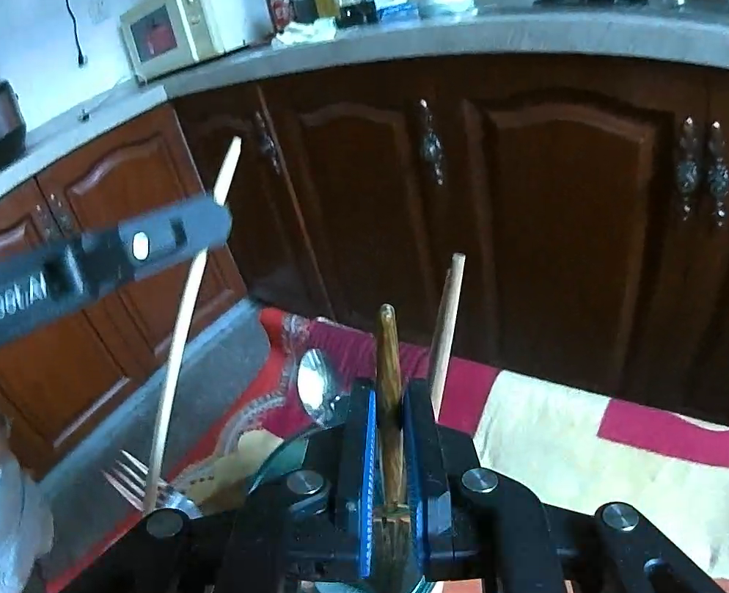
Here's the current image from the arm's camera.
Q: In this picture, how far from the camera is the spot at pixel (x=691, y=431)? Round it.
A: About 26 cm
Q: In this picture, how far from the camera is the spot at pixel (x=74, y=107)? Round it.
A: About 125 cm
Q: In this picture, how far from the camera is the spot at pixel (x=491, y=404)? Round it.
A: About 34 cm
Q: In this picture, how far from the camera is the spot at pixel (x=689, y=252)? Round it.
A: About 52 cm
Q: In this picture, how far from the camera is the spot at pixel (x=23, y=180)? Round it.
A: About 80 cm
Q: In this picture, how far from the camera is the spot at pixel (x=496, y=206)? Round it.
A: About 69 cm
